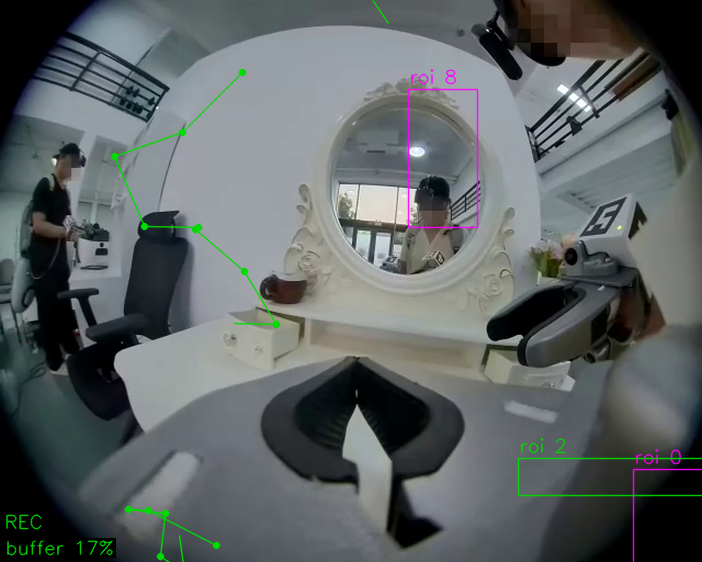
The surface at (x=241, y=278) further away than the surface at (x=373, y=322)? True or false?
True.
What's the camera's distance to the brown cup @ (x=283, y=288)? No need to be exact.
35 cm.
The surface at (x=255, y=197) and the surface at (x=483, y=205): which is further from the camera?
The surface at (x=255, y=197).
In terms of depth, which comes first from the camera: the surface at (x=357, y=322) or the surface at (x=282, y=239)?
The surface at (x=357, y=322).
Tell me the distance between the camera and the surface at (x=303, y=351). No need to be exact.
34 cm.
